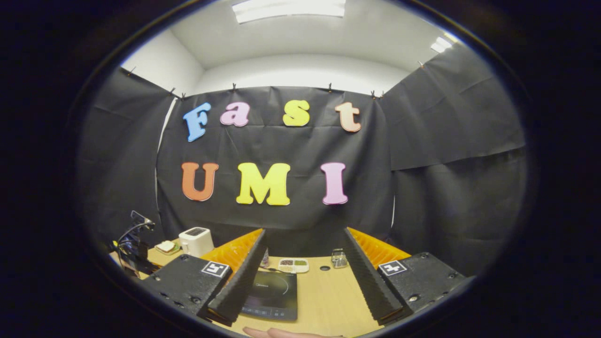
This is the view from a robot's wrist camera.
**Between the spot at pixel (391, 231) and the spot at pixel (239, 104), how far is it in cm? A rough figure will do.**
roughly 160cm

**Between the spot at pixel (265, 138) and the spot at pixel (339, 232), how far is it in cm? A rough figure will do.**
roughly 89cm

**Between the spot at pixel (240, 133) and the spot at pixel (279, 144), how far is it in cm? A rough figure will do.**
roughly 32cm

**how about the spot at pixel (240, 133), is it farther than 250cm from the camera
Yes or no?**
No

